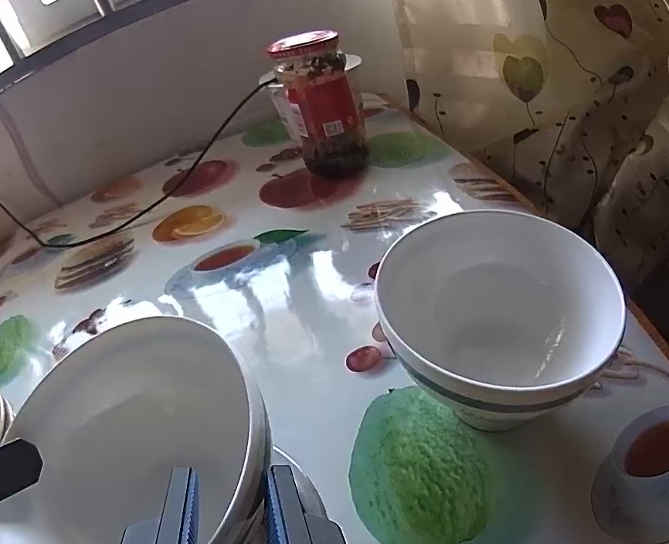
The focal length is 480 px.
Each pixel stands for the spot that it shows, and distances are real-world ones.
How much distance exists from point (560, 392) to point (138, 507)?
6.14 inches

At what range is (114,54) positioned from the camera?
1.765 feet

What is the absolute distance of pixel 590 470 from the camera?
0.19 metres

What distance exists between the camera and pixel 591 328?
189 mm

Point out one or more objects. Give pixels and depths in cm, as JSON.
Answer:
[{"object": "white bowl", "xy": [496, 328], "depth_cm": 23.1}]

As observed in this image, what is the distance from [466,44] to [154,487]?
1.728ft

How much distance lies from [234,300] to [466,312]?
176mm

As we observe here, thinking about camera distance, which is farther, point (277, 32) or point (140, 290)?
point (277, 32)

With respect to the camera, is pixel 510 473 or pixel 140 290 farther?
pixel 140 290

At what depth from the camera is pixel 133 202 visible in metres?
0.54

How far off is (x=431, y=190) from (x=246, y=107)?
13.35 inches

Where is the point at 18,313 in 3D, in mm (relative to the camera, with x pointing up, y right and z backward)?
(-32, -317, -405)

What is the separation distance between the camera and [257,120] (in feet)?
2.11

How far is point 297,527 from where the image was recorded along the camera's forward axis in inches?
3.33

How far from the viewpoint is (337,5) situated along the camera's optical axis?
0.58 meters

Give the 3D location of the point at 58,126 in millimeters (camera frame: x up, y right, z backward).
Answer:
(221, -367, -562)

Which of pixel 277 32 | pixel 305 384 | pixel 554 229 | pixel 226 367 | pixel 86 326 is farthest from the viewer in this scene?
pixel 277 32

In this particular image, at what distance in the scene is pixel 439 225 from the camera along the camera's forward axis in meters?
0.24
